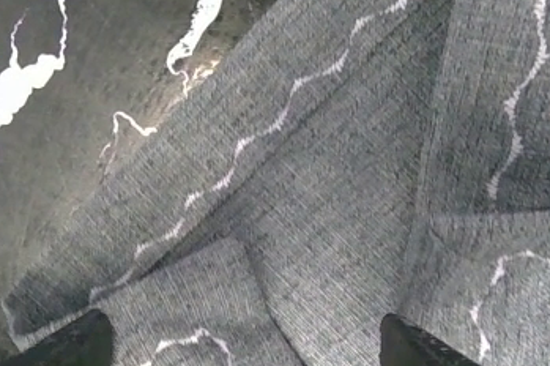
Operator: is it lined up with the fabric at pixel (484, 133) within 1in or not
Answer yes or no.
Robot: no
